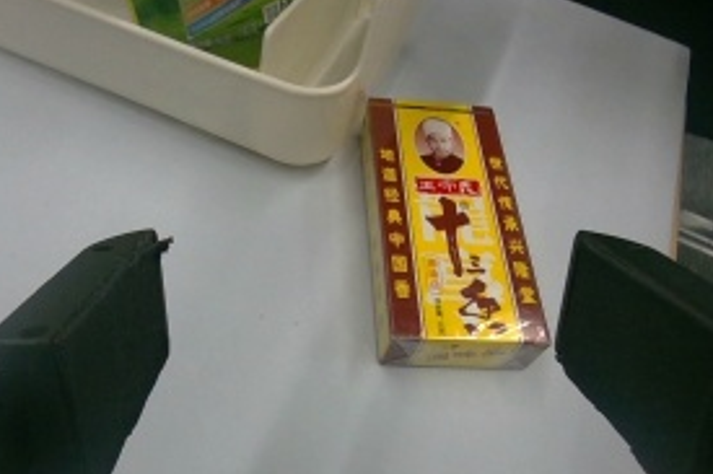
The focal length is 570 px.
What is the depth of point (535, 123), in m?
0.30
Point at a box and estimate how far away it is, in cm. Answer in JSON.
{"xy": [460, 317], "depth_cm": 20.0}
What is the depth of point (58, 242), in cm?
22.0
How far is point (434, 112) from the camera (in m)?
0.25
